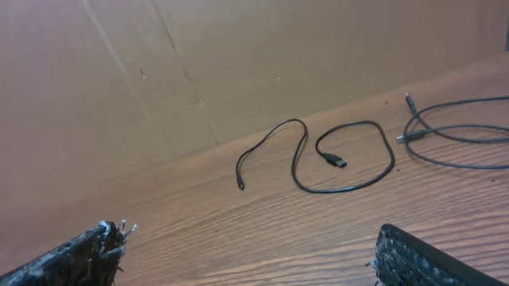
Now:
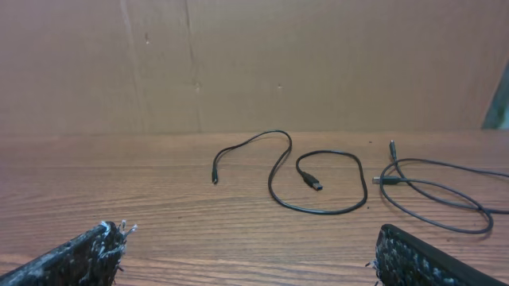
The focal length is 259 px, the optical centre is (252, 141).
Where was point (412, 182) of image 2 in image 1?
[439, 130]
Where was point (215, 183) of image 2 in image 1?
[242, 189]
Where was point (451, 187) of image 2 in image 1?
[484, 123]
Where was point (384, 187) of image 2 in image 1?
[410, 144]
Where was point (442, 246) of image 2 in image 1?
[487, 189]
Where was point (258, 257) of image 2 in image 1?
[297, 249]
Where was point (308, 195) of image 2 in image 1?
[334, 174]
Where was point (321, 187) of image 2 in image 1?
[345, 163]
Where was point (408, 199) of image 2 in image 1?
[439, 150]
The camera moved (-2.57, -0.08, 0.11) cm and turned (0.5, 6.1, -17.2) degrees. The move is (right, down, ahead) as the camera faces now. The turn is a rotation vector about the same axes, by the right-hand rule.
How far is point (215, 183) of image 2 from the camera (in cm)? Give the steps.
Same point in image 1: (242, 189)
Lens distortion: small
With the camera's turn undone = (242, 189) rotated by (-0.5, -6.1, 17.2) degrees = (200, 183)
Shift in x = 200 - 215 = -15 px
Pixels from centre = 200 - 252 = -52 px
Depth = (focal length × move right - pixels from centre × move ahead) / shift = (259 × (-2.57) - (-52) × 0.11) / (-15) = (-665.63 - (-5.72)) / (-15) = -659.91 / (-15) = 44.0 cm
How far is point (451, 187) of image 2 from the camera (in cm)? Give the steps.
Same point in image 1: (484, 123)
Lens distortion: small
With the camera's turn undone = (484, 123) rotated by (-0.5, -6.1, 17.2) degrees = (434, 186)
Shift in x = 434 - 451 = -17 px
Pixels from centre = 434 - 252 = 182 px
Depth = (focal length × move right - pixels from centre × move ahead) / shift = (259 × (-2.57) - 182 × 0.11) / (-17) = (-665.63 - 20.02) / (-17) = -685.65 / (-17) = 40.3 cm
